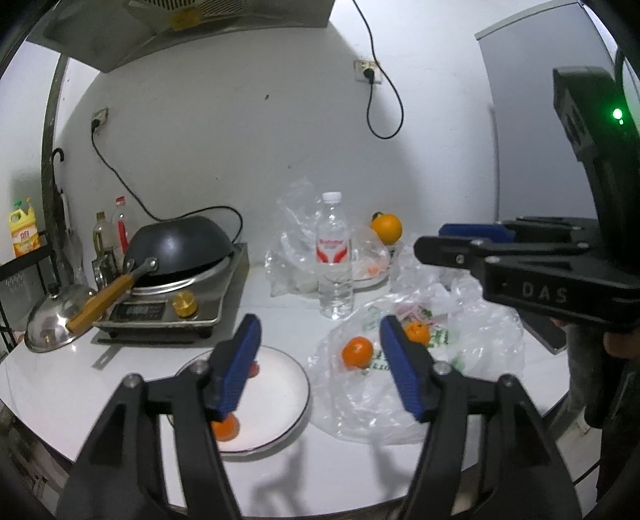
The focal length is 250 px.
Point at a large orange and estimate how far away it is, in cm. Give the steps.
Position in the image: (386, 228)
Opposite edges: (378, 215), (398, 240)
Apparent span = √((398 - 378)² + (240 - 215)²) = 32 px
Actual span ≈ 9.3 cm
Distance = focal length · actual span / apparent span = 250 · 9.3 / 32 = 72.7 cm
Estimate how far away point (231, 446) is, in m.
0.18
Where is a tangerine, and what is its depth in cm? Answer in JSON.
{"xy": [226, 430], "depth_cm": 18.9}
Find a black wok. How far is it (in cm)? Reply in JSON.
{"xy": [180, 244], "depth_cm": 46.5}
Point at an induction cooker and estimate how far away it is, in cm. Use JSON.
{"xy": [168, 308], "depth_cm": 34.7}
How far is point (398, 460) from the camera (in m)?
0.17
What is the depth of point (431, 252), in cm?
14.1
